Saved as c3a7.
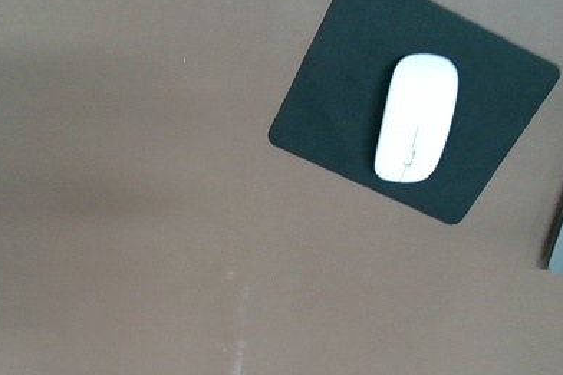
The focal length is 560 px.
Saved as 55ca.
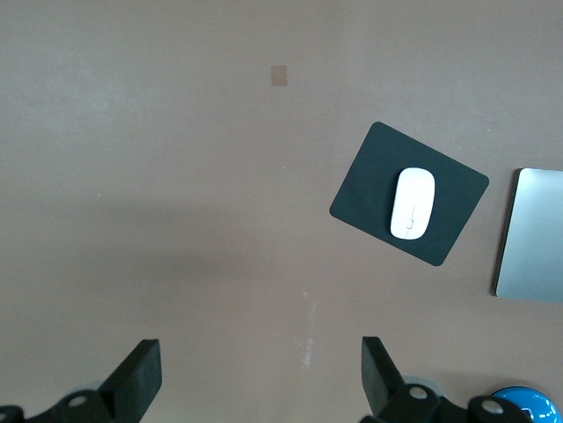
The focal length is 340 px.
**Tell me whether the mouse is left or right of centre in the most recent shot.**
Right

